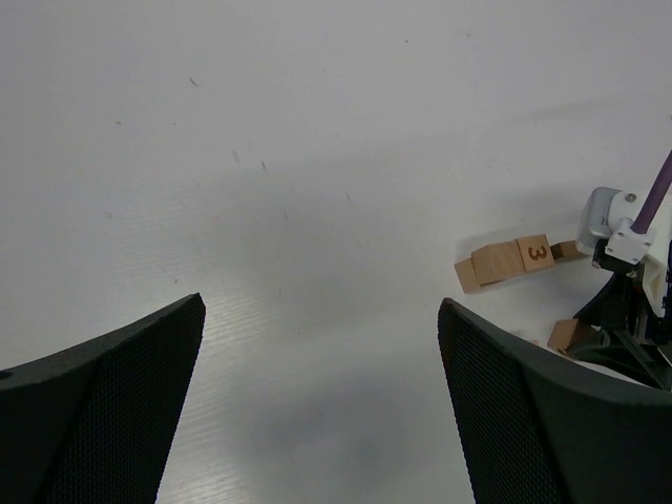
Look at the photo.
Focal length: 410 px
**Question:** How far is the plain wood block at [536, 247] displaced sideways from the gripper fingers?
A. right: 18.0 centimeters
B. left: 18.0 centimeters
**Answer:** A. right: 18.0 centimeters

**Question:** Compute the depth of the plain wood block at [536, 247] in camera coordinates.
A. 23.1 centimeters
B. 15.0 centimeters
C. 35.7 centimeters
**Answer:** C. 35.7 centimeters

